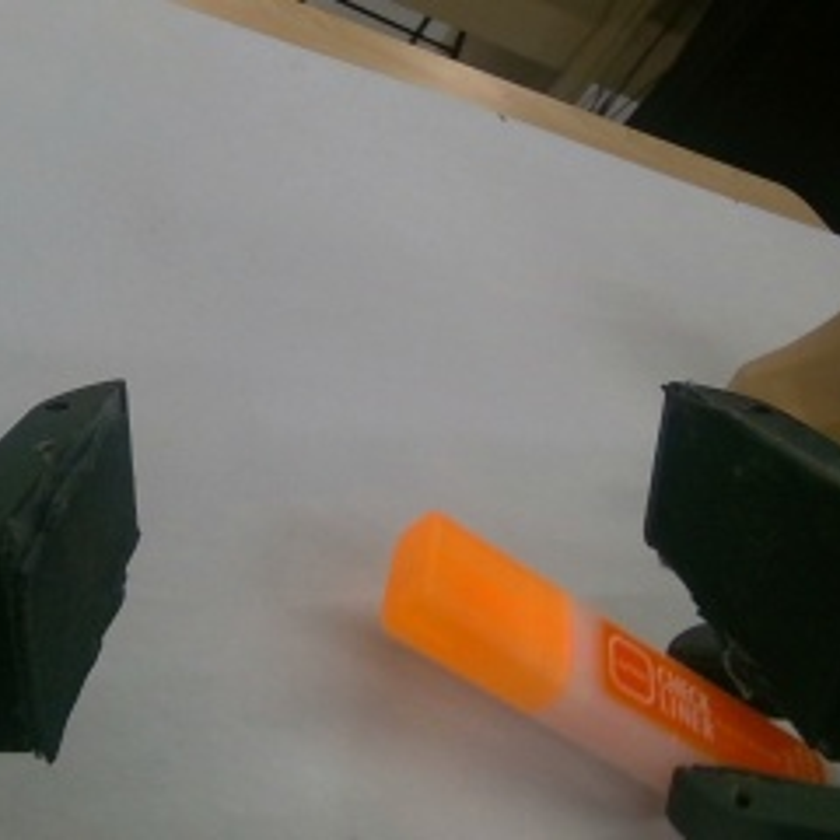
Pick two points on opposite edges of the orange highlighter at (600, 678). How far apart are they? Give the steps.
Actual span ≈ 2.4 cm
Opposite edges: (566, 733), (627, 635)
Span in pixels = √((627 - 566)² + (733 - 635)²) = 115 px
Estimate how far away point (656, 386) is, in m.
0.296
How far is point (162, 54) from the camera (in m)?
0.284
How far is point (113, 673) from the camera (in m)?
0.139
